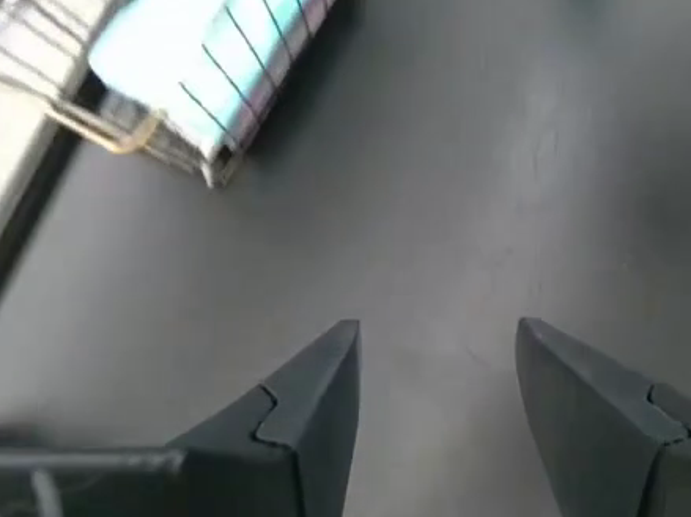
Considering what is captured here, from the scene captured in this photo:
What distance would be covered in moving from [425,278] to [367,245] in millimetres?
51

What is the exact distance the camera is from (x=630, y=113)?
1.088 ft

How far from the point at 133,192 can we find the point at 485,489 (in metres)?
0.38

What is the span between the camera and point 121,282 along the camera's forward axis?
449 millimetres

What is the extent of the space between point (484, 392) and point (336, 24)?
324 millimetres

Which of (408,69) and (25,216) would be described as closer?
(408,69)

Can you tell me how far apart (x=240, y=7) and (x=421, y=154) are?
167mm

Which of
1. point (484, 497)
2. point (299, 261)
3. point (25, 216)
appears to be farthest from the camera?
point (25, 216)

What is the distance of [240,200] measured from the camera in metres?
0.43

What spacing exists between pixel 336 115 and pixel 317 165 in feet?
0.15

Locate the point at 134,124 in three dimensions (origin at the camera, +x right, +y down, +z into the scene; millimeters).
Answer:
(-191, -123, 484)

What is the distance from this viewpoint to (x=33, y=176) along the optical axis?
1.699 ft

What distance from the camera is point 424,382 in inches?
13.40

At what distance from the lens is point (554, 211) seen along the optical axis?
0.34m

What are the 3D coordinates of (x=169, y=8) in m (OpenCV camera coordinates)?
(-0.147, -0.210, 0.440)

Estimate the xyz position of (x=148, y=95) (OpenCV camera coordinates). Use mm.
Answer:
(-154, -130, 418)

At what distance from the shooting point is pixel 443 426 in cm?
33.0

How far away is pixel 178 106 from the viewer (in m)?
0.39

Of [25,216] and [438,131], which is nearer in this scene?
[438,131]

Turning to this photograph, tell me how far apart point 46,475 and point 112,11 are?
59.7cm

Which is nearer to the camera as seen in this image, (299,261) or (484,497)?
(484,497)

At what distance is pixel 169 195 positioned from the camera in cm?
45.4

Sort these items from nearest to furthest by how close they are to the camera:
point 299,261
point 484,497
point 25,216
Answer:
point 484,497
point 299,261
point 25,216
